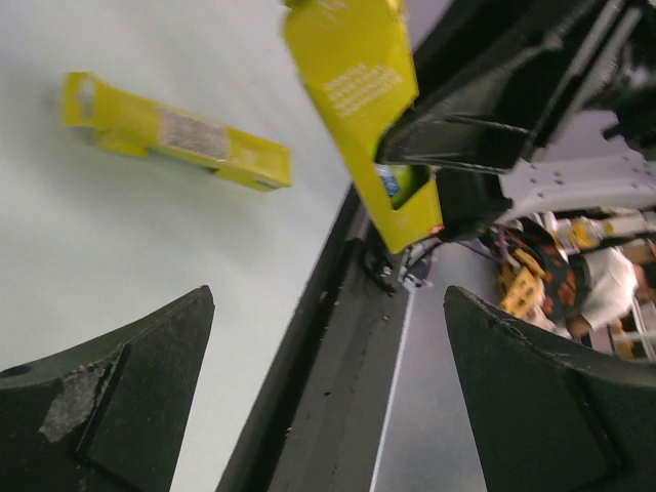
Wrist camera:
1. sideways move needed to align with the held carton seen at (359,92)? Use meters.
right 0.012
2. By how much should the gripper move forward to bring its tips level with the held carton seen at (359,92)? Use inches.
2.0
